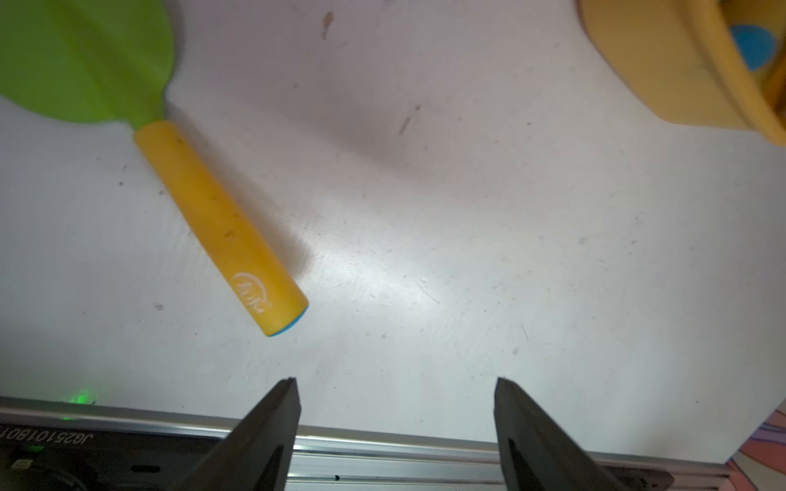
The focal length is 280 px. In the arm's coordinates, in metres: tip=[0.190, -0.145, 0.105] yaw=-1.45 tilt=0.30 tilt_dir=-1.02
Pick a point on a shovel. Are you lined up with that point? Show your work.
Shovel: pixel (222, 225)
Where the gripper would land: (356, 276)
Error right in the picture ≈ -0.062 m
Error up in the picture ≈ 0.045 m
Picture right, in the arm's axes = (cos(yaw), sin(yaw)) = (cos(-1.45), sin(-1.45)) = (0.121, -0.993)
Picture up, in the arm's axes = (-sin(yaw), cos(yaw)) = (0.993, 0.121)
Move = error right × picture right + error up × picture up = -0.062 × (0.121, -0.993) + 0.045 × (0.993, 0.121) = (0.037, 0.067) m
Goal = tip + move = (0.190, -0.145) + (0.037, 0.067) = (0.227, -0.078) m
Distance to move = √(0.037² + 0.067²) = 0.077 m
Lined up (within 0.02 m)? 0.077 ≥ 0.02, so no
